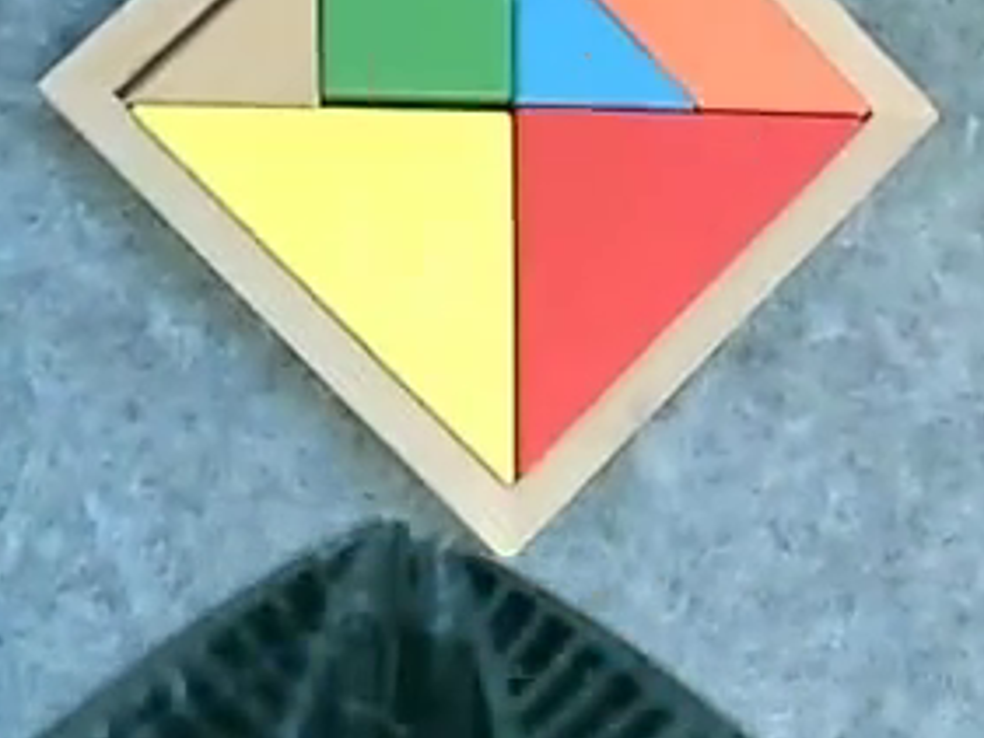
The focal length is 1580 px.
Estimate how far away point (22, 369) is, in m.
0.283
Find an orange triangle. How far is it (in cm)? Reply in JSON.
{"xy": [719, 29], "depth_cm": 30.1}
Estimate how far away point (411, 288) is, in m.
0.288
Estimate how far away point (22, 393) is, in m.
0.283
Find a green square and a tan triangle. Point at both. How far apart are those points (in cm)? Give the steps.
Green square: at (418, 1), depth: about 29.1 cm
Tan triangle: at (243, 57), depth: about 29.0 cm
Offset in the image plane: about 3.4 cm
Depth offset = 29.1 - 29.0 = 0.1 cm
Straight-line distance = sqrt(offset in the image plane^2 + depth offset^2) = sqrt(3.4^2 + 0.1^2) = 3.4 cm
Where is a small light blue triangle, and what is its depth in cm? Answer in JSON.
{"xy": [572, 50], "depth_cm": 29.5}
